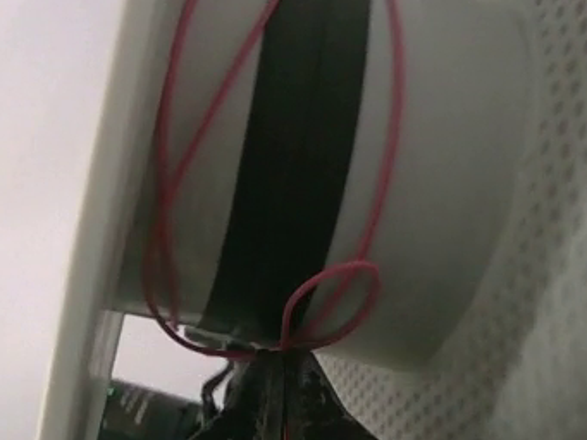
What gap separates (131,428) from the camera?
326 millimetres

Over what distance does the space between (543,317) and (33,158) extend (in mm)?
646

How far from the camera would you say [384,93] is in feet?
0.467

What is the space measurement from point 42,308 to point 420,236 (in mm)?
635

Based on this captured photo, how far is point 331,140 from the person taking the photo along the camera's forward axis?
0.140 meters

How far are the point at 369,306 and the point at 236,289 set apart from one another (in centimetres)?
2.6

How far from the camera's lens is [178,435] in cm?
32.9

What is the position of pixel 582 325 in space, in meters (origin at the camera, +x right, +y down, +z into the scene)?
(0.043, 0.016, 0.109)

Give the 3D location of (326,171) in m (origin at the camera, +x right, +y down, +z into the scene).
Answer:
(0.006, -0.009, 0.140)

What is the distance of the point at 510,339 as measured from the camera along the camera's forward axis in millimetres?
128

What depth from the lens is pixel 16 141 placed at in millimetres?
694

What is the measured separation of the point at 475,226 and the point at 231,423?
6.5cm

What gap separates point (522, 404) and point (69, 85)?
0.638 m

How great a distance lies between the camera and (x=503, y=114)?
0.144 metres

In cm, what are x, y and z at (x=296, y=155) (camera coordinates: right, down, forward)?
(0.1, -1.2, 13.9)

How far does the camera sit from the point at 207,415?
335 mm

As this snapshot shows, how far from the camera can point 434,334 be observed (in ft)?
0.491
